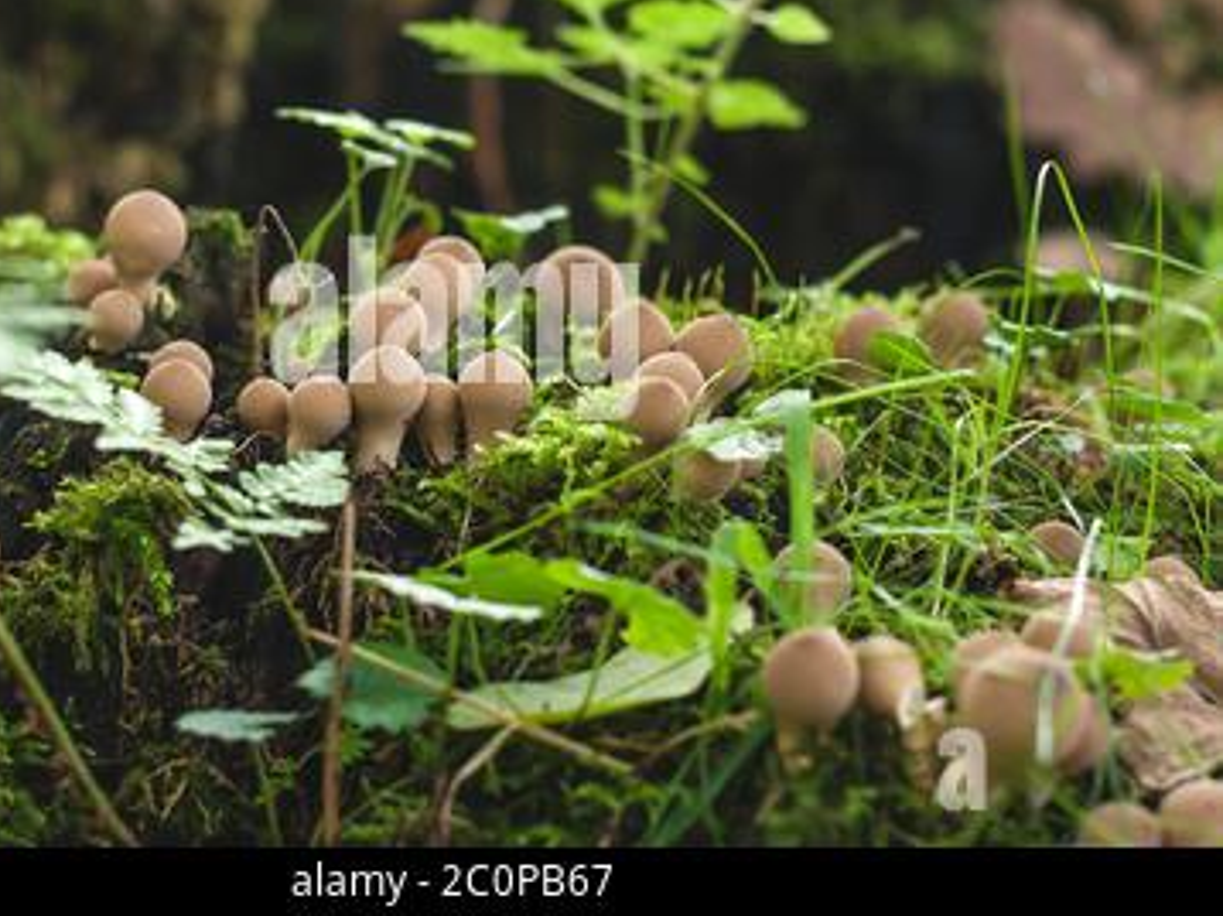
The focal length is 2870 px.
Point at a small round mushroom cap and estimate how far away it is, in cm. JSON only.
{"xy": [1023, 709], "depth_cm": 63.2}
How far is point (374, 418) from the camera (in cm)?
76.0
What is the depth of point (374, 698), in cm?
68.0
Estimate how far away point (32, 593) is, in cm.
74.6
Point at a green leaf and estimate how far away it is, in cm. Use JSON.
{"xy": [585, 692], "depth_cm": 69.0}
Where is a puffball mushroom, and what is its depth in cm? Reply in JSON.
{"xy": [811, 685], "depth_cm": 64.2}
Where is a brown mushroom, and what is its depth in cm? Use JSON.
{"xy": [493, 398], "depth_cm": 76.4}
